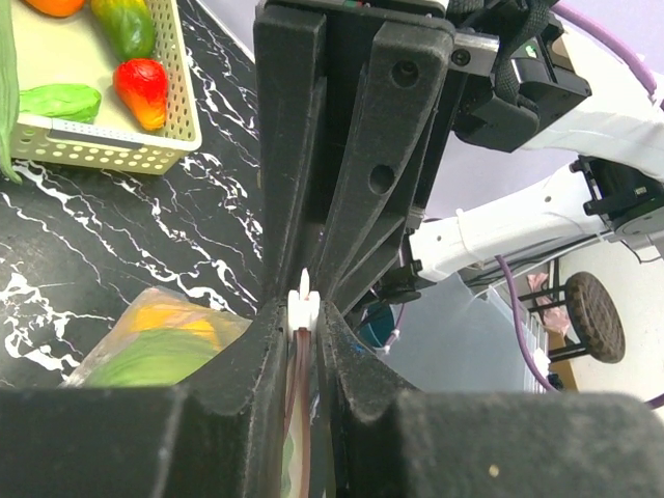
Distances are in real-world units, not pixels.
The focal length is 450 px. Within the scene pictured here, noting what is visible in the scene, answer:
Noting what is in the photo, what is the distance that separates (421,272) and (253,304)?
0.206m

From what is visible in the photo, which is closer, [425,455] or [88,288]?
[425,455]

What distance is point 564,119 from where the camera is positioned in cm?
28.2

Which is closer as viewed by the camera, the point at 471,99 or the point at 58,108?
the point at 471,99

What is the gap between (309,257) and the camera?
0.598 ft

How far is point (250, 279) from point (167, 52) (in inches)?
11.33

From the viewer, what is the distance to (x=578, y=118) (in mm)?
287

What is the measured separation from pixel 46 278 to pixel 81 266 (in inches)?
1.34

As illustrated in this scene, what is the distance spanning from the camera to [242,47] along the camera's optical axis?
0.706 metres

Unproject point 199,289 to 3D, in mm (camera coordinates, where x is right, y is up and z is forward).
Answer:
(-150, -46, 501)

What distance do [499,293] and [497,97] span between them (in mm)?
817

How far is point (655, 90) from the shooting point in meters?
0.308

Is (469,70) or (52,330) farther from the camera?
(52,330)

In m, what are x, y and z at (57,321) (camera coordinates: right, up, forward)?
(-0.249, -0.065, 0.391)

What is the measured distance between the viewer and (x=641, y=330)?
220.4 centimetres

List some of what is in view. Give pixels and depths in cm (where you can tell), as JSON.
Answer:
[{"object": "basket", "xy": [100, 156], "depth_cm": 44.2}, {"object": "zipper", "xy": [300, 405]}]

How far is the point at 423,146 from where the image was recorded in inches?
6.25

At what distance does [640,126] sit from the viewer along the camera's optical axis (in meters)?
0.308
